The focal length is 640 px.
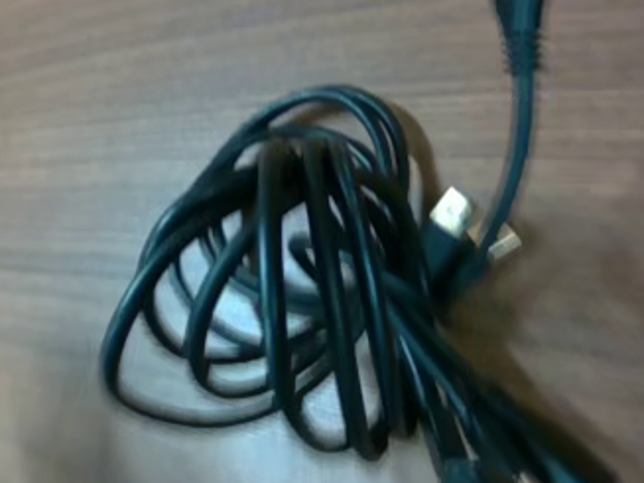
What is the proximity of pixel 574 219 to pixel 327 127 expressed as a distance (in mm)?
106

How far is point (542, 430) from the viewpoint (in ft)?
0.699

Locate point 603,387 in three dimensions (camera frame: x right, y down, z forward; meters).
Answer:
(0.084, 0.045, 0.211)

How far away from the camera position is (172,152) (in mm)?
324

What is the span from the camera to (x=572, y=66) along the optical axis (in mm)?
245

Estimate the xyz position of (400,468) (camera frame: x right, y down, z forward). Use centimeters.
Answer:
(2.6, 7.9, 22.9)

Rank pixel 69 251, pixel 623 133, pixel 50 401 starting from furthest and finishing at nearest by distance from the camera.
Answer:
pixel 69 251 → pixel 50 401 → pixel 623 133

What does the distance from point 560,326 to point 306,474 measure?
10.4 cm

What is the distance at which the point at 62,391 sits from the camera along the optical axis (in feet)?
1.025

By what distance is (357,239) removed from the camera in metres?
0.171

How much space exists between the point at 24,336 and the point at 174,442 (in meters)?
0.126

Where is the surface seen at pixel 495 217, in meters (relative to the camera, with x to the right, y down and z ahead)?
(0.058, -0.008, 0.236)

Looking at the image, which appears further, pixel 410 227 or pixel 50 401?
pixel 50 401

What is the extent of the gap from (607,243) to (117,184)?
0.234 metres

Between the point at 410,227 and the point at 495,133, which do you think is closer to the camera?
the point at 410,227

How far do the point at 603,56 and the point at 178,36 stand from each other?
211 millimetres

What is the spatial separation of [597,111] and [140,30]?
24.9 cm

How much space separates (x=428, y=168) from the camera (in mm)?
257

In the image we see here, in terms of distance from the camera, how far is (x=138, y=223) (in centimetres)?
32.1

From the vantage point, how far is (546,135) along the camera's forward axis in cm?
24.2

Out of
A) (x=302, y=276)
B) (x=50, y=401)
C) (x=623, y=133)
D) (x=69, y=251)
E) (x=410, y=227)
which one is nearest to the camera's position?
(x=410, y=227)

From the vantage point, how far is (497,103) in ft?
0.831

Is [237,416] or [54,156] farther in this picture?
[54,156]
